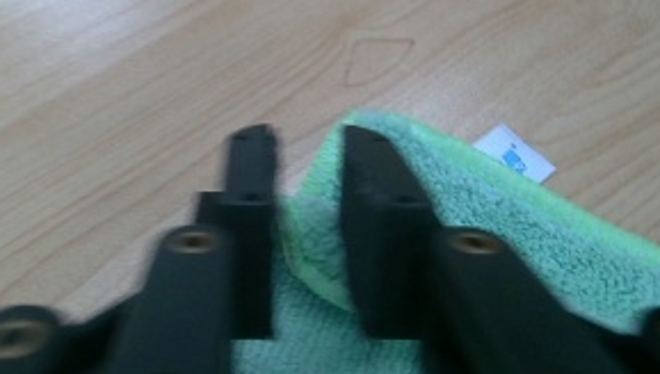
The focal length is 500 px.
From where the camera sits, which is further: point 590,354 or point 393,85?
point 393,85

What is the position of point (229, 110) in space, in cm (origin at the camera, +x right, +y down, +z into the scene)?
(-3.0, -2.3, 14.6)

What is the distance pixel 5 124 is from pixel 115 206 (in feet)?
0.144

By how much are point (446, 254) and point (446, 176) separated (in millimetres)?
41

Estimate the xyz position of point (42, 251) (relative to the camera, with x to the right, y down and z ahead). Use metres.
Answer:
(-0.074, 0.017, 0.119)

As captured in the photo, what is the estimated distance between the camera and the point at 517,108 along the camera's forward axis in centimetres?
16.2

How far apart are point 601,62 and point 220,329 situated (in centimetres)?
16.8

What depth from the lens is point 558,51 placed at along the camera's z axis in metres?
0.176

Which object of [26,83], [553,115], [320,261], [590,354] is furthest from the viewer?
[553,115]

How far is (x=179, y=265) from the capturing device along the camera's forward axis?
0.067 meters

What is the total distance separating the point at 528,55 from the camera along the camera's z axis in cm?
17.3

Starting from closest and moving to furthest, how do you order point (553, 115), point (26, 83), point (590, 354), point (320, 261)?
point (590, 354) → point (320, 261) → point (26, 83) → point (553, 115)

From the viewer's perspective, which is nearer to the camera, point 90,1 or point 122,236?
point 122,236

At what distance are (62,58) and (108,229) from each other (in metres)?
0.062

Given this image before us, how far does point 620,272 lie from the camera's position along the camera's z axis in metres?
0.106

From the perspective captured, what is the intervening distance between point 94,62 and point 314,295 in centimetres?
10.2

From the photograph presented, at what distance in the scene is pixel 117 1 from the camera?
0.159 metres

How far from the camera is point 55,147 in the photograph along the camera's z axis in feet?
0.433

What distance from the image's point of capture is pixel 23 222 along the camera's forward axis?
0.121m

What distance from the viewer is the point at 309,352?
0.101 metres

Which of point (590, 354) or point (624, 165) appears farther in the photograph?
point (624, 165)

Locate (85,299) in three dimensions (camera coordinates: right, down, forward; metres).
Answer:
(-0.060, 0.028, 0.115)

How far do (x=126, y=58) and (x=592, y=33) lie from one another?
0.521 ft
